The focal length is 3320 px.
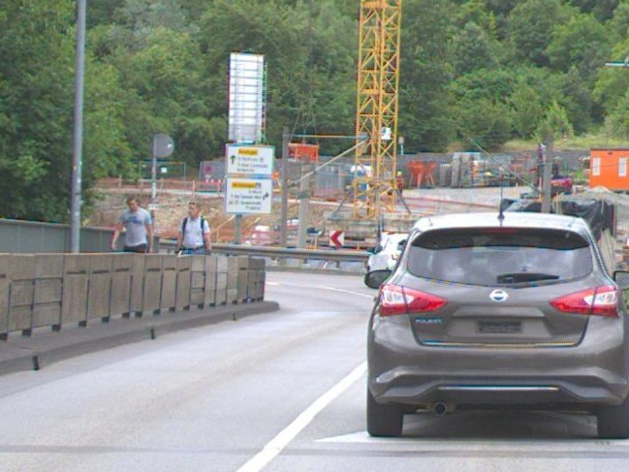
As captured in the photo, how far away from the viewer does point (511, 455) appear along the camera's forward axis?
20139 mm

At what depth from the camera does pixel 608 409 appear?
21.7 m

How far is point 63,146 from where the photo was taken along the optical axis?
55.2 meters

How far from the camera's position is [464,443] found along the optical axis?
21038mm

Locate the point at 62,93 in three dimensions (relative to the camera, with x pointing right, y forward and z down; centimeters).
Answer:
(-418, 5575, -236)

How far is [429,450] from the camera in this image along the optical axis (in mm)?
20809

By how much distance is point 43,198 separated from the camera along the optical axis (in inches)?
2210

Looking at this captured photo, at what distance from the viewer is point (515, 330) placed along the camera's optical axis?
21091mm

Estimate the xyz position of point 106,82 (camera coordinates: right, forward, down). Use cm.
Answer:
(-358, 5753, -261)

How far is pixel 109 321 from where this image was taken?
3706 centimetres

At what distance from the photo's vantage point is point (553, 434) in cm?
2195
